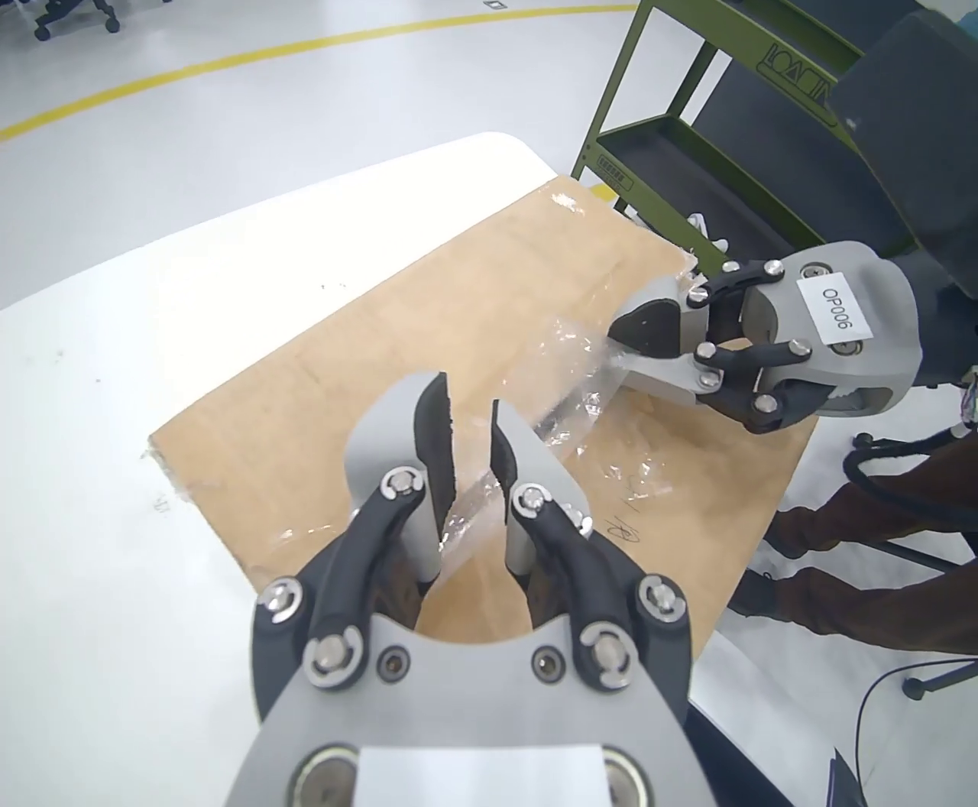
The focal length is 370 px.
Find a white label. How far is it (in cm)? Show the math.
Position in the image: (837, 315)
Endpoints: (812, 318), (856, 299)
Apparent size = sqrt((856 - 812)**2 + (318 - 299)**2) = 48 px
Physical size ~ 1.9 cm
Depth = focal length * physical size / apparent size = 370 * 1.9 / 48 = 14.6 cm
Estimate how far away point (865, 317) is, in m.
0.135
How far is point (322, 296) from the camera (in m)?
0.387
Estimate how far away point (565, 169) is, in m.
1.511
